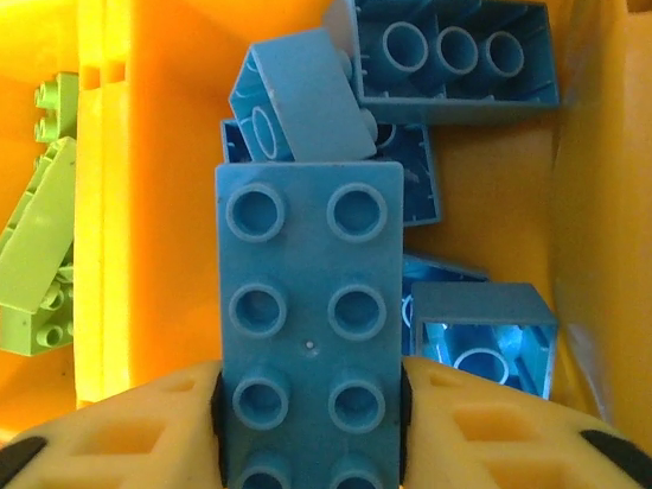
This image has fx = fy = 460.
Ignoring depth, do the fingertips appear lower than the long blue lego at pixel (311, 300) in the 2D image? yes
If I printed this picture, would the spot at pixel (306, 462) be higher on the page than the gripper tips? no
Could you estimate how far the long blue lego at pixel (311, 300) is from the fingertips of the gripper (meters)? 0.024m
